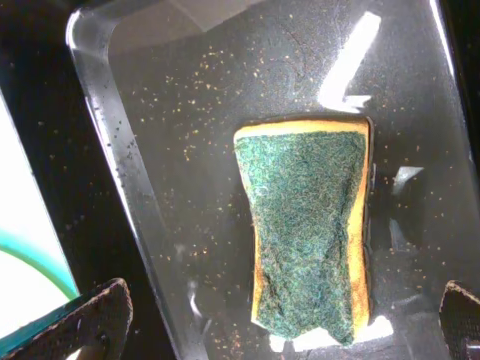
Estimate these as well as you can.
How long is the sponge seen at column 303, row 156 please, in mm? Reply in plain English.
Answer: It's about 90 millimeters long.
Hey, how wide's the sponge seen at column 303, row 156, in mm? Reply in plain English.
Answer: Maybe 46 millimeters.
Measure how far the tray seen at column 134, row 78 and the sponge seen at column 303, row 156 are from each other. (in mm) Reply in plain English.
Answer: Around 99 millimeters, point to point.
which is deeper the tray seen at column 134, row 78 or the sponge seen at column 303, row 156
Reply in plain English.
Answer: The tray is further.
